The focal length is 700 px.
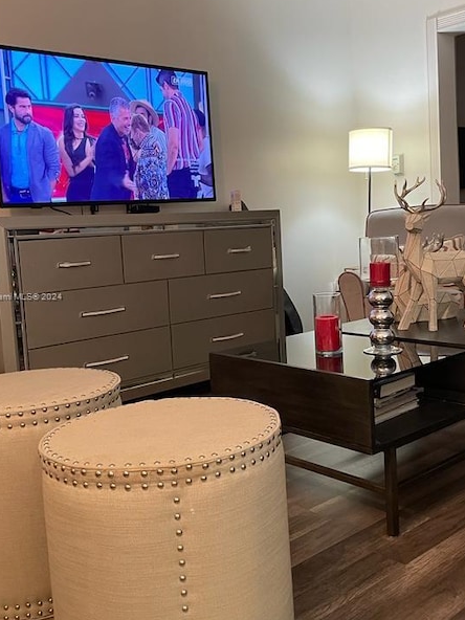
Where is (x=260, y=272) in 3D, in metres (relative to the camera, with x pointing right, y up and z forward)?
(0.15, 0.20, 3.83)

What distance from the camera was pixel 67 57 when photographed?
3.43m

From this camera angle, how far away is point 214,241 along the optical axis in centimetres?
360

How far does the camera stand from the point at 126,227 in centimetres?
326

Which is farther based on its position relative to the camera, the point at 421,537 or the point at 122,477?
the point at 421,537

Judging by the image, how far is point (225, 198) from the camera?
4.33 meters

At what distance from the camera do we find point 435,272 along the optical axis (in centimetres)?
243

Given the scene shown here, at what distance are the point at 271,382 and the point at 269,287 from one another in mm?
1718

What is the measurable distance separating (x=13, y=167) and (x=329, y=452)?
6.36ft

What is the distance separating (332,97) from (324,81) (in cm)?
14

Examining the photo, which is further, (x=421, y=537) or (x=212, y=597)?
(x=421, y=537)

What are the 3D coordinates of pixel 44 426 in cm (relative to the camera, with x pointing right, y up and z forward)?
(-42, -26, 160)

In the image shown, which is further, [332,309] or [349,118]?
[349,118]

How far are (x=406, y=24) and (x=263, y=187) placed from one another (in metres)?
1.53

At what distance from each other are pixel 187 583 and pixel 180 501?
137mm

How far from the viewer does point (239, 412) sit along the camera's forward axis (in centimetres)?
139

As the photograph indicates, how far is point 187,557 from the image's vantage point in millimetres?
1162

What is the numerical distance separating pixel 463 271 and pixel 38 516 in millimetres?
1619

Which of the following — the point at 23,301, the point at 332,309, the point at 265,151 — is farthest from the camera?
the point at 265,151

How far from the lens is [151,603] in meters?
1.17

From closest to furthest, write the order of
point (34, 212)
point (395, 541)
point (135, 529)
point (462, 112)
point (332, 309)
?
point (135, 529) → point (395, 541) → point (332, 309) → point (34, 212) → point (462, 112)

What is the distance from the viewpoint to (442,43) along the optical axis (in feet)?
15.0

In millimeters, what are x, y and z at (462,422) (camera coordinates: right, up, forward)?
(950, -465, 2867)
